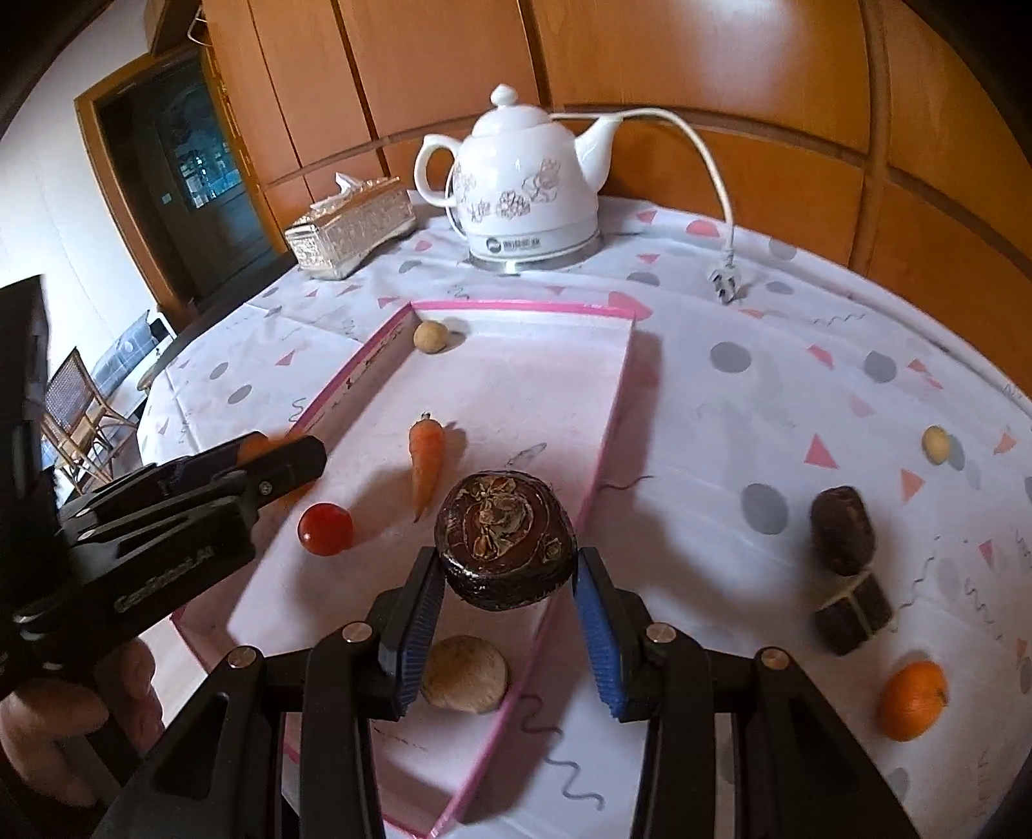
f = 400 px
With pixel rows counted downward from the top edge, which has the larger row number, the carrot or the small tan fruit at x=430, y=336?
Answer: The carrot.
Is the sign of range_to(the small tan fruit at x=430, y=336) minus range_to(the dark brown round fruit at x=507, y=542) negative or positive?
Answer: Positive.
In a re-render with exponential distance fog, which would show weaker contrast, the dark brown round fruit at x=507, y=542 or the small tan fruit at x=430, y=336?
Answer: The small tan fruit.
